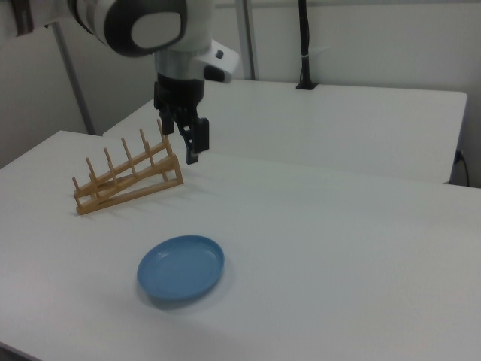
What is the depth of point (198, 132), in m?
0.73
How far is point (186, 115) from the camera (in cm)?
73.5
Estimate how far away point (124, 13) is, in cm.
54.6
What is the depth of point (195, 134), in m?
0.73
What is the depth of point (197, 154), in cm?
78.1
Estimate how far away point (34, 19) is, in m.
0.59
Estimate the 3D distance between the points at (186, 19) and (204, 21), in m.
0.03
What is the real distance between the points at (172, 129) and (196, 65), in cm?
21.0
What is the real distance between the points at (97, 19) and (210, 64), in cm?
17.0
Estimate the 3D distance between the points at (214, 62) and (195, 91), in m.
0.07
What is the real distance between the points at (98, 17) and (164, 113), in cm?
25.2
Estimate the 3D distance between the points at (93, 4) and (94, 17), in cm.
1.5
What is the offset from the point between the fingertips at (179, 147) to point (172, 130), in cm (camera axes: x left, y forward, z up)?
1.7, 2.4, 3.4
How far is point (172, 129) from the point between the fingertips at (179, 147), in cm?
4.5
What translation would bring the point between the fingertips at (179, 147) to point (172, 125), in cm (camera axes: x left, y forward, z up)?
1.6, 1.6, 4.2
